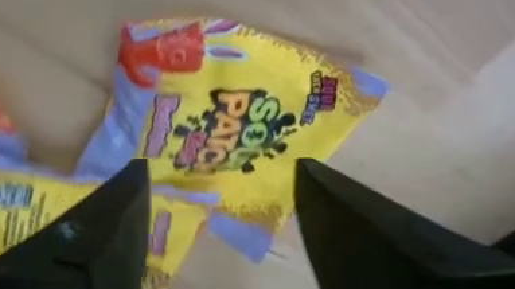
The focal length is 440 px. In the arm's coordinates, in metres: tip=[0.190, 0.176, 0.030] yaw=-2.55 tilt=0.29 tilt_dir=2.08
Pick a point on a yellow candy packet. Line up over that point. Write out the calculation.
Yellow candy packet: at (235, 102)
Going straight down, the gripper lands at: (231, 105)
Offset right in the picture ≈ 0.002 m
Offset up in the picture ≈ 0.001 m
Picture right, in the arm's axes = (cos(yaw), sin(yaw)) = (cos(-2.55), sin(-2.55)) = (-0.830, -0.558)
Picture up, in the arm's axes = (-sin(yaw), cos(yaw)) = (0.558, -0.830)
Move = offset right * picture right + offset up * picture up = 0.002 * (-0.830, -0.558) + 0.001 * (0.558, -0.830) = (-0.001, -0.002) m
New position = tip + move = (0.190, 0.176) + (-0.001, -0.002) = (0.189, 0.174) m
Distance to move = sqrt((-0.001)^2 + (-0.002)^2) = 0.002 m
Lined up before the move (within 0.02 m)? 0.002 < 0.02, so yes
